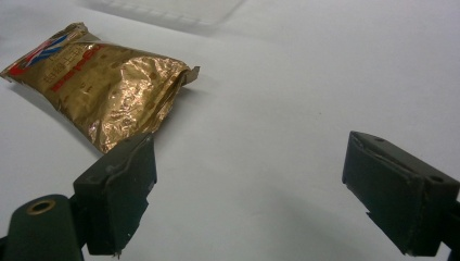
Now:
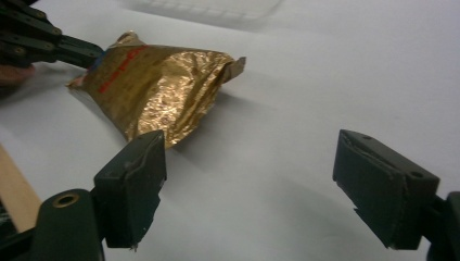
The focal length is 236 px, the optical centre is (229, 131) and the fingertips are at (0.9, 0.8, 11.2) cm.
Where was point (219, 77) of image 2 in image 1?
[176, 83]
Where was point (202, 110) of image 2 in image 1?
[161, 112]
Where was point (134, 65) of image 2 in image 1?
[91, 65]
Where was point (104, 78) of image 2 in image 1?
[57, 76]
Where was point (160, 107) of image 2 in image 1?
[121, 109]
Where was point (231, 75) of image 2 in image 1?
[186, 81]
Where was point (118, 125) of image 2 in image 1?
[80, 126]
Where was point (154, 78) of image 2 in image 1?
[114, 81]
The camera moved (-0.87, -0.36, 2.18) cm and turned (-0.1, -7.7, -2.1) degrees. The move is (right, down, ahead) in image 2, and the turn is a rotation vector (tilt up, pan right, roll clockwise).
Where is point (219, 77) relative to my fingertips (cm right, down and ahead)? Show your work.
Match in image 1: (176, 83)
Lens distortion: small
Corrected for the turn = (176, 83) rotated by (0.1, 7.7, 2.1) degrees = (210, 82)
Parallax in x = 210 − 219 = -9 px, too small to triangulate
Depth ≈ 16.4 cm
Right of the camera = (x − centre x) × depth ÷ focal length = (219 − 229) × 16.4 ÷ 236 = -0.7 cm
Down from the camera = (y − centre y) × depth ÷ focal length = (77 − 131) × 16.4 ÷ 236 = -3.8 cm
Offset = (right, down, depth) − fingertips = (-0.7, -3.8, 16.4) − (0.9, 0.8, 11.2) = (-1.6, -4.6, 5.2) cm
If I closed now, would that point be between the fingertips? no
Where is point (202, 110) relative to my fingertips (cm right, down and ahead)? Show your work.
Match in image 1: (161, 112)
Lens distortion: small
Corrected for the turn = (161, 112) rotated by (0.1, 7.7, 2.1) degrees = (195, 110)
Parallax in x = 195 − 202 = -7 px, too small to triangulate
Depth ≈ 15.7 cm
Right of the camera = (x − centre x) × depth ÷ focal length = (202 − 229) × 15.7 ÷ 236 = -1.8 cm
Down from the camera = (y − centre y) × depth ÷ focal length = (110 − 131) × 15.7 ÷ 236 = -1.4 cm
Offset = (right, down, depth) − fingertips = (-1.8, -1.4, 15.7) − (0.9, 0.8, 11.2) = (-2.7, -2.2, 4.5) cm
If I closed now, would that point be between the fingertips? no
